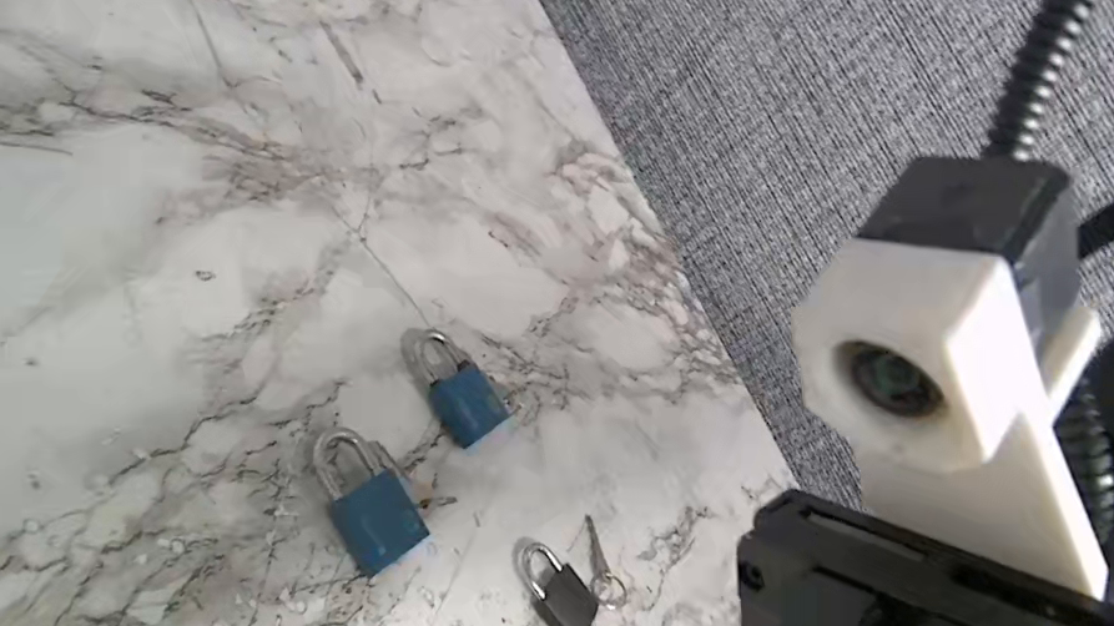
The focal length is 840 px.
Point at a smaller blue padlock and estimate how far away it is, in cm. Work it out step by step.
Position in the image: (470, 410)
Edge pixels: (418, 330), (486, 434)
Apparent span = √((486 − 418)² + (434 − 330)²) = 124 px
Real span ≈ 6.7 cm
Depth = focal length × real span / apparent span = 840 × 6.7 / 124 = 45.4 cm
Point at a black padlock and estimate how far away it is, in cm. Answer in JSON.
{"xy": [561, 597], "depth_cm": 43.0}
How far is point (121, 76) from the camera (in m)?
0.386
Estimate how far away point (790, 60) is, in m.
0.724
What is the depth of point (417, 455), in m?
0.416
